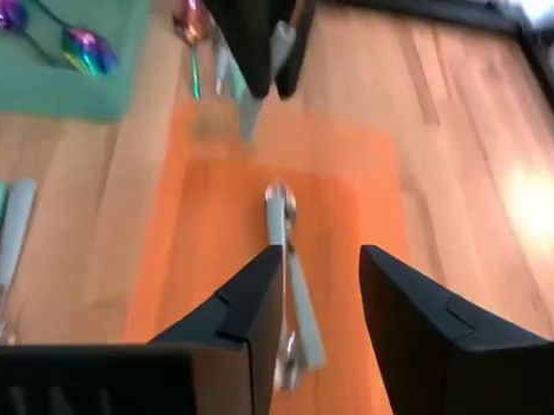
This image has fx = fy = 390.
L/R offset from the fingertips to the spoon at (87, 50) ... Left 218 mm
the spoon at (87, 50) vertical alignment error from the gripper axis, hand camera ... Up 63 mm
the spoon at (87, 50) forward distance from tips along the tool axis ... 315 mm
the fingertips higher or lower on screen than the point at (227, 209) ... Lower
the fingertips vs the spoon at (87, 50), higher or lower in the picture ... Lower
